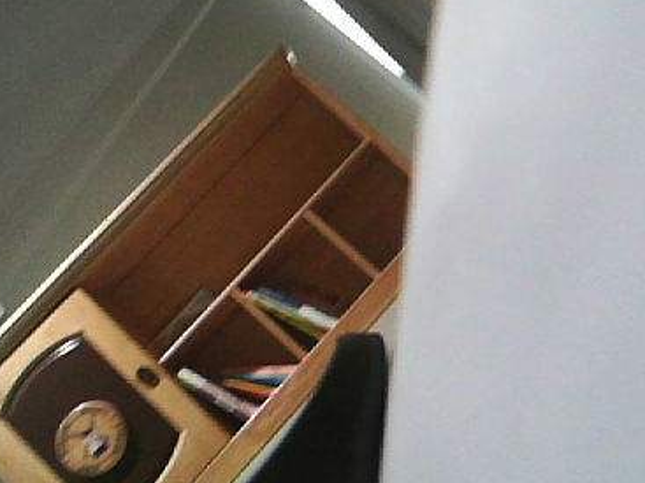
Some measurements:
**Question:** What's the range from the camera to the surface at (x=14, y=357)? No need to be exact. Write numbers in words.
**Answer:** seventy-seven inches

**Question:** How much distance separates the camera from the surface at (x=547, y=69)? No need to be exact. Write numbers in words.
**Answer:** three inches

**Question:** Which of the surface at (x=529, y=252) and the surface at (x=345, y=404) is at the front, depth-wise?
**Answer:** the surface at (x=529, y=252)

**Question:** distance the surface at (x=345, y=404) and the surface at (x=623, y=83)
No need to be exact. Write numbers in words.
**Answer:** two inches

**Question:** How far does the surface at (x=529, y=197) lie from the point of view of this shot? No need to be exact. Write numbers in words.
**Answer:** three inches

